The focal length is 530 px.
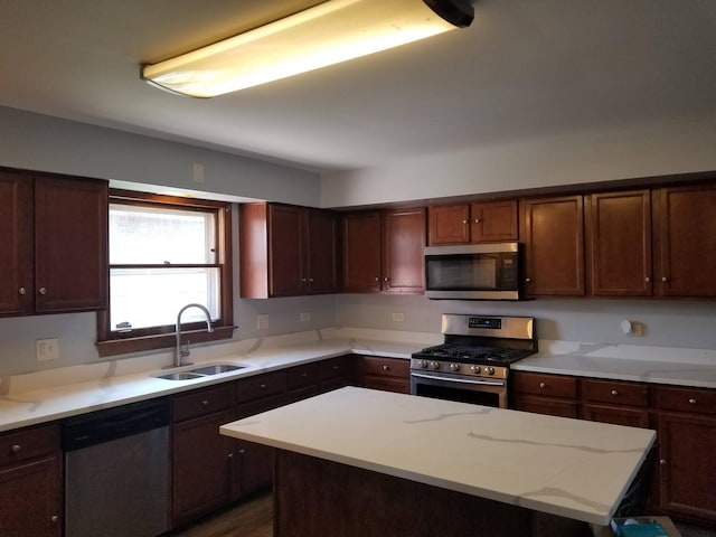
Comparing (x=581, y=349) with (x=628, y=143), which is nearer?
(x=628, y=143)

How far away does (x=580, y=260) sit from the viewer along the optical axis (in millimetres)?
3582

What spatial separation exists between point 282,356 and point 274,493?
5.87 ft

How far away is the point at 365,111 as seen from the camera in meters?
2.75

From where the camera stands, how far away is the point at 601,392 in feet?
10.6

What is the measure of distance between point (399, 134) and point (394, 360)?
5.80ft

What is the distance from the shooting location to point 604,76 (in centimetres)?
230

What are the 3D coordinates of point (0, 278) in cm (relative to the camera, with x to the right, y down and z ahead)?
(-172, 5, 253)

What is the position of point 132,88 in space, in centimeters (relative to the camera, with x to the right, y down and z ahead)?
(-101, -80, 235)

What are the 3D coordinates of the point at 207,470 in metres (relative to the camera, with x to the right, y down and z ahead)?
(-0.91, 1.22, 3.16)

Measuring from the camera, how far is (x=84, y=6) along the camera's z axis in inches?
64.0

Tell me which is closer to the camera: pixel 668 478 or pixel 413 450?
pixel 413 450

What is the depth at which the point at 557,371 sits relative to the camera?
337 cm

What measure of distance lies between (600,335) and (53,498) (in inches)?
137

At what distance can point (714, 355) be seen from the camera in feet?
11.1

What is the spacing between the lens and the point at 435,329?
453 cm

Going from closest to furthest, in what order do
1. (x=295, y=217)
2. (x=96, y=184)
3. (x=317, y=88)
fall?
(x=317, y=88), (x=96, y=184), (x=295, y=217)

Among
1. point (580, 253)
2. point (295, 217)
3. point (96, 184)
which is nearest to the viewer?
point (96, 184)

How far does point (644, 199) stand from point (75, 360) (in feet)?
11.9

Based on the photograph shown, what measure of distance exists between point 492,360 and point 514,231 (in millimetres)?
965

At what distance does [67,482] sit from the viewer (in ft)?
8.23

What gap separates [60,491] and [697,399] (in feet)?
11.0

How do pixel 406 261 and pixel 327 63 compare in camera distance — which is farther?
pixel 406 261
